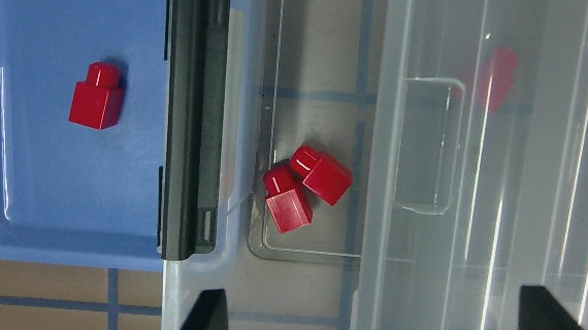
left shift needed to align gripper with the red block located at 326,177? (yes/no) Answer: Yes.
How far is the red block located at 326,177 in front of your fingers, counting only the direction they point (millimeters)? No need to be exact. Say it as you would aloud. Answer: Two hundred seventy-two millimetres.
